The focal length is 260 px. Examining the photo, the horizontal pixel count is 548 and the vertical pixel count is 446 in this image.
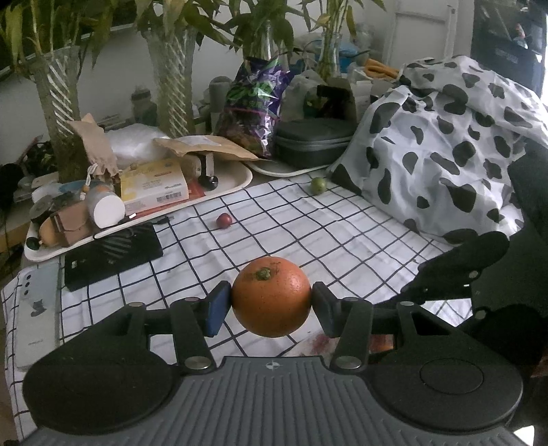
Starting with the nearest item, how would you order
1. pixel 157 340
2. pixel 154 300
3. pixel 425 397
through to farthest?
1. pixel 425 397
2. pixel 157 340
3. pixel 154 300

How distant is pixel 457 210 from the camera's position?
334 mm

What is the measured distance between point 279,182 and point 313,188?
0.207 ft

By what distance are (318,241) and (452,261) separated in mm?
198

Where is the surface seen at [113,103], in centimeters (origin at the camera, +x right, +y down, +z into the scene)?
(-57.4, -44.9, 70.8)

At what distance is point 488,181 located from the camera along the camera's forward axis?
35.6 cm

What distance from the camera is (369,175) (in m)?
0.433

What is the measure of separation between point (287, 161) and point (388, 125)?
0.219 metres

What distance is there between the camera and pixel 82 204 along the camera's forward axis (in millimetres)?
288

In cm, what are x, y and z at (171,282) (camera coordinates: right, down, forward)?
(-11.6, 6.3, 27.3)

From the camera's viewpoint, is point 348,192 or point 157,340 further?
point 348,192

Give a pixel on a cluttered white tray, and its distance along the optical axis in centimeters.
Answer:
(236, 182), 43.7 centimeters

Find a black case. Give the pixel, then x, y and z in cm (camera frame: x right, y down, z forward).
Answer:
(112, 255), at (-20.7, 3.5, 28.4)

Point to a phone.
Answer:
[35, 309]

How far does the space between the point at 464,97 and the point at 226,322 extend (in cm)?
70.7

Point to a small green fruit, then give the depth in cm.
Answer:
(318, 185), 42.2 cm

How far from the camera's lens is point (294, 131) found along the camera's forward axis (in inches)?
18.28

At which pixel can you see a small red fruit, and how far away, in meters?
(223, 220), 0.347 meters

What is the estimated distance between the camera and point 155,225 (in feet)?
1.135

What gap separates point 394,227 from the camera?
37.5cm

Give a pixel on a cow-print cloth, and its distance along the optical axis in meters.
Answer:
(445, 144), 0.443 meters

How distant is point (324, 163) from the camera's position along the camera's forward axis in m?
0.475

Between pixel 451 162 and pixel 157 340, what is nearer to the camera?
pixel 157 340
